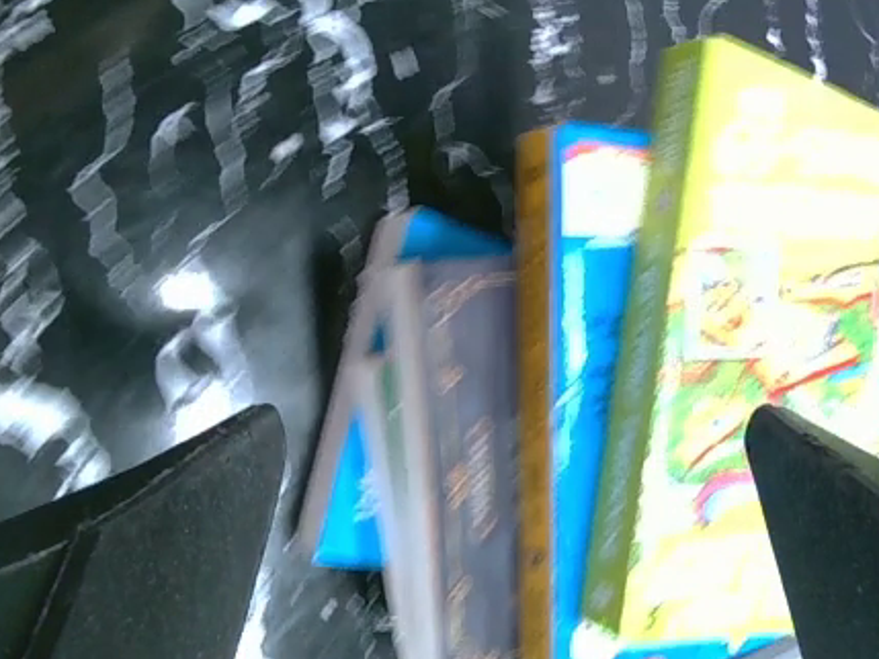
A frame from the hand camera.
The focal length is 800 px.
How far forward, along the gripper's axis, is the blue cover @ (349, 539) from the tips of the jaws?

To be level with the blue cover @ (349, 539), the gripper must still advance 4.1 cm.

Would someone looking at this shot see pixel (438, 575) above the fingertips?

No.

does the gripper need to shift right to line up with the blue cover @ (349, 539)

No

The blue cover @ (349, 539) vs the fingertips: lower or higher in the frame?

The blue cover @ (349, 539) is lower in the frame.

